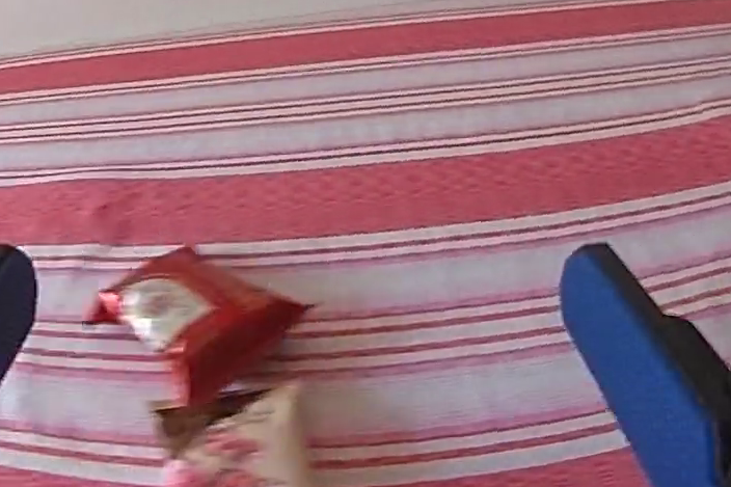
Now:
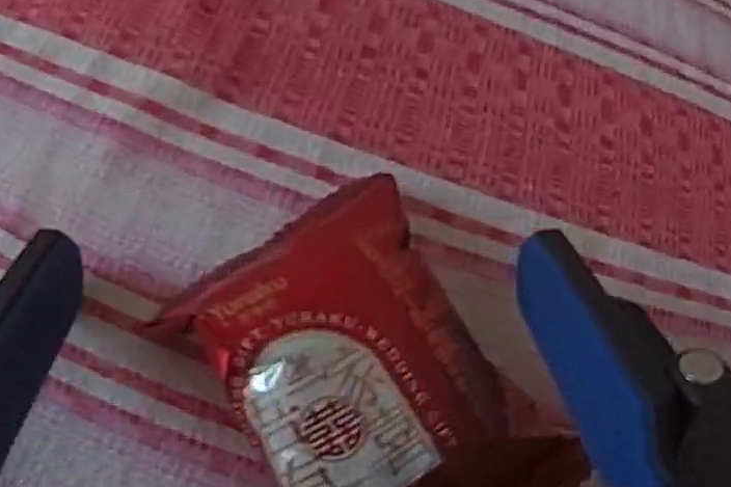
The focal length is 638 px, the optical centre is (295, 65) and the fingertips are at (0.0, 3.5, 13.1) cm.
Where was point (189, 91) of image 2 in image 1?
[101, 247]
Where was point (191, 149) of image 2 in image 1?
[106, 268]
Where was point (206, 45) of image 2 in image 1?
[104, 228]
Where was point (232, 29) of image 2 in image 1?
[114, 219]
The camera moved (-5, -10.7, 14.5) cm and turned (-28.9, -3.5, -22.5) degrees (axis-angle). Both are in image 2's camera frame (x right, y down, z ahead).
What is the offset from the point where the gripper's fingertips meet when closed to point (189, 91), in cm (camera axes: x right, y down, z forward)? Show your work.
Match in image 1: (101, 247)
Lens distortion: noticeable, but triangulation still works here
Corrected for the turn = (101, 247) rotated by (28.9, 3.5, 22.5) degrees = (149, -155)
Shift in y = -155 - 91 = -246 px
Pixels from centre = -155 - 65 = -220 px
Depth = (focal length * move down - pixels from centre * move ahead) / shift = (638 * (-10.7) - (-220) * 14.5) / (-246) = (-6826.6 - (-3190)) / (-246) = -3636.6 / (-246) = 14.8 cm
Right of the camera = (x - centre x) * depth / focal length = (189 - 295) * 14.8 / 638 = -2.5 cm
Down from the camera = (y - centre y) * depth / focal length = (91 - 65) * 14.8 / 638 = 0.6 cm
Offset = (right, down, depth) - fingertips = (-2.5, 0.6, 14.8) - (0.0, 3.5, 13.1) = (-2.5, -2.9, 1.7) cm
Between the fingers? no
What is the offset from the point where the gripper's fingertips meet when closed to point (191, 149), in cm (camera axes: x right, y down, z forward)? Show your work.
Match in image 1: (106, 268)
Lens distortion: noticeable, but triangulation still works here
Corrected for the turn = (106, 268) rotated by (28.9, 3.5, 22.5) degrees = (149, -133)
Shift in y = -133 - 149 = -282 px
Pixels from centre = -133 - 65 = -198 px
Depth = (focal length * move down - pixels from centre * move ahead) / shift = (638 * (-10.7) - (-198) * 14.5) / (-282) = (-6826.6 - (-2871)) / (-282) = -3955.6 / (-282) = 14.0 cm
Right of the camera = (x - centre x) * depth / focal length = (191 - 295) * 14.0 / 638 = -2.3 cm
Down from the camera = (y - centre y) * depth / focal length = (149 - 65) * 14.0 / 638 = 1.8 cm
Offset = (right, down, depth) - fingertips = (-2.3, 1.8, 14.0) - (0.0, 3.5, 13.1) = (-2.3, -1.7, 0.9) cm
Between the fingers? maybe
